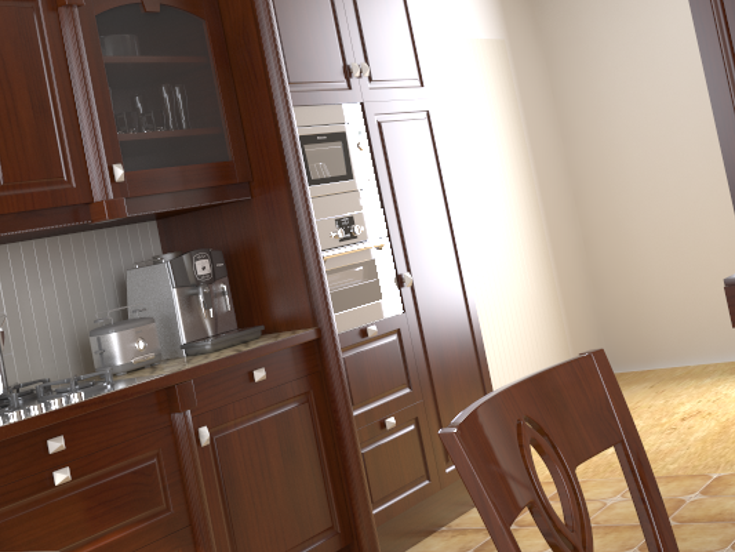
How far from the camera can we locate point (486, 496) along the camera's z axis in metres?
0.95

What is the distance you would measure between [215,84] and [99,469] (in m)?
1.34

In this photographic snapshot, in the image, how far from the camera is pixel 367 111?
4.34 m

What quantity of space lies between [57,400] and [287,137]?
1.20 metres

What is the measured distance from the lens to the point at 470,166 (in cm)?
610

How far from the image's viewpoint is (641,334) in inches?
274

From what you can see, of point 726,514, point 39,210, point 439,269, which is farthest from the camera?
point 439,269

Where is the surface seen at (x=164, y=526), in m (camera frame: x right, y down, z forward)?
(-0.53, 0.65, 3.27)

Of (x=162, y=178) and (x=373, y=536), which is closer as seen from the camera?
(x=162, y=178)

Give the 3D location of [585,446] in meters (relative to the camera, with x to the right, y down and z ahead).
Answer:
(0.20, 0.16, 1.16)

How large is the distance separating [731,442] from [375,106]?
1921 millimetres

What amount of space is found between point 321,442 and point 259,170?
883mm

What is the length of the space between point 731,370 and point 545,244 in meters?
1.15

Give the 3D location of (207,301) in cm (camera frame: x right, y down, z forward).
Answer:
(-49, 8, 376)

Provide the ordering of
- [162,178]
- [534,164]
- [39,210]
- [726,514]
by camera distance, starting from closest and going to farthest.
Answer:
[39,210] < [162,178] < [726,514] < [534,164]

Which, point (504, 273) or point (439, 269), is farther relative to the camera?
point (504, 273)

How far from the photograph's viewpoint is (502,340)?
610 cm

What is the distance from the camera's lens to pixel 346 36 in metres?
4.30

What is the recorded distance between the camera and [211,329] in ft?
12.6

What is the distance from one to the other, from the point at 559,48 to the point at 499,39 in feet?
1.78

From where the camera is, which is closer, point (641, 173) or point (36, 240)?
point (36, 240)

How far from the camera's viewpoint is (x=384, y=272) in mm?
4297

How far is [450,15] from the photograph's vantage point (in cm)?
616
